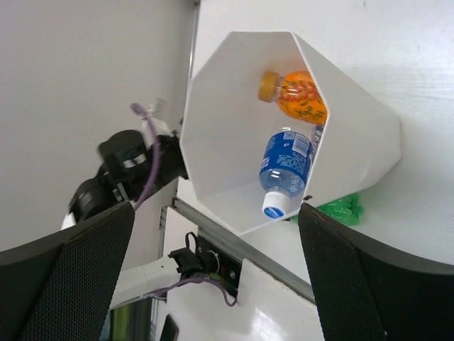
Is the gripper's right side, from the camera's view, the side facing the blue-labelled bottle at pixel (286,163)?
Yes.
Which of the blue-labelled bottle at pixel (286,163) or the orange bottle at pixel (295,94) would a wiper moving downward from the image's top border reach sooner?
The orange bottle.
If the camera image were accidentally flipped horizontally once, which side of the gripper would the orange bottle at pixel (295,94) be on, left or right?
Left.
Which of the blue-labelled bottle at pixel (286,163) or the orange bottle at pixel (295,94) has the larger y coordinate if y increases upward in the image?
The orange bottle.
